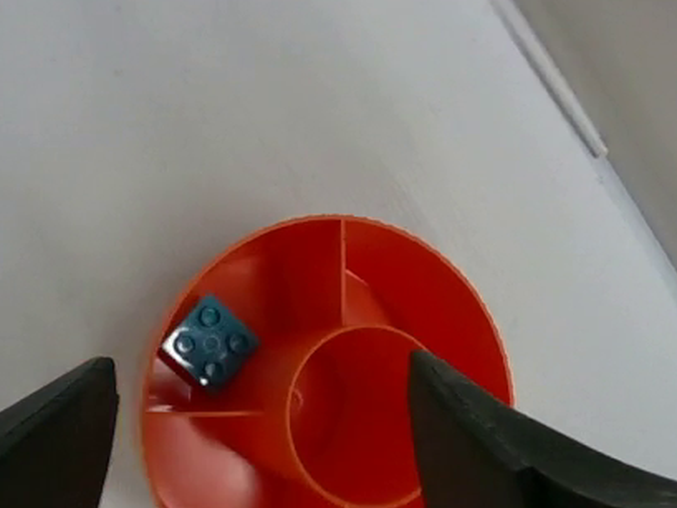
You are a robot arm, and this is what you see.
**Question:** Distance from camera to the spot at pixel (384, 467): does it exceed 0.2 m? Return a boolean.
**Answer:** True

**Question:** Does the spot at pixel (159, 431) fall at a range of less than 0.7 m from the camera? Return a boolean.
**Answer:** True

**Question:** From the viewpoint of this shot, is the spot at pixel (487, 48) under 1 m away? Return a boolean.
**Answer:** True

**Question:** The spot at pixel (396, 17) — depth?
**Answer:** 0.395 m.

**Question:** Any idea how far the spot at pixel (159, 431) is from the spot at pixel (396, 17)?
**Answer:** 0.269 m.

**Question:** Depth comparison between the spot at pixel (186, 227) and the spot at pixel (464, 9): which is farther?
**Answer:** The spot at pixel (464, 9).

